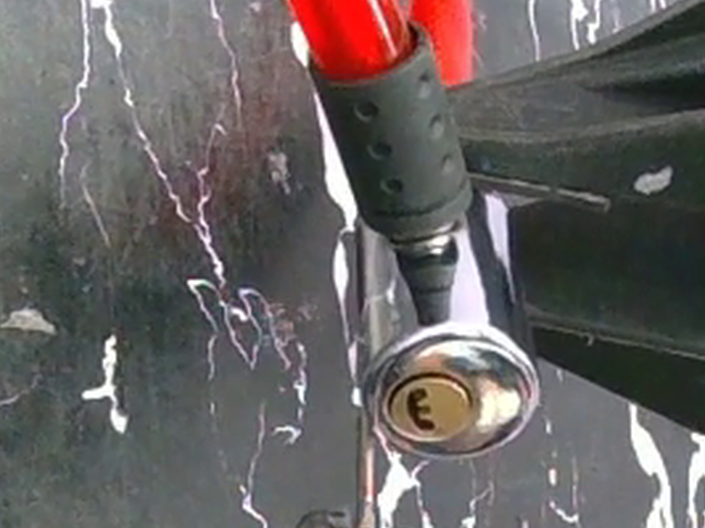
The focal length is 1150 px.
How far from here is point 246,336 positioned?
21.7 centimetres

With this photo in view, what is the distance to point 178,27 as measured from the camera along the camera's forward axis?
0.708 feet

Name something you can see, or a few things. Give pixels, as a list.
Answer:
- key [360, 524]

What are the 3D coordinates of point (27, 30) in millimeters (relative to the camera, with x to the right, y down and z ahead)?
(-51, -36, 188)

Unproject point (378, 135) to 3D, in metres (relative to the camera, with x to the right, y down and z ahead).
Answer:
(0.003, -0.016, 0.149)

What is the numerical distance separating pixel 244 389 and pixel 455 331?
0.068 m

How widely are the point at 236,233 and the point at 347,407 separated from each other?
0.149ft

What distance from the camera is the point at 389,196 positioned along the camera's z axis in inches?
6.11

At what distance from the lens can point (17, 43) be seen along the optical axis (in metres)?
0.186

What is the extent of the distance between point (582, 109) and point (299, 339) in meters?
0.076

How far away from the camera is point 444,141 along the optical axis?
15.4 centimetres

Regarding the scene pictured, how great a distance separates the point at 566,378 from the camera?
0.319 m

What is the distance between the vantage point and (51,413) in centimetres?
17.8

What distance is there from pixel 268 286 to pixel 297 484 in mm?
39

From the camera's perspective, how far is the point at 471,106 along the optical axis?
0.609 ft
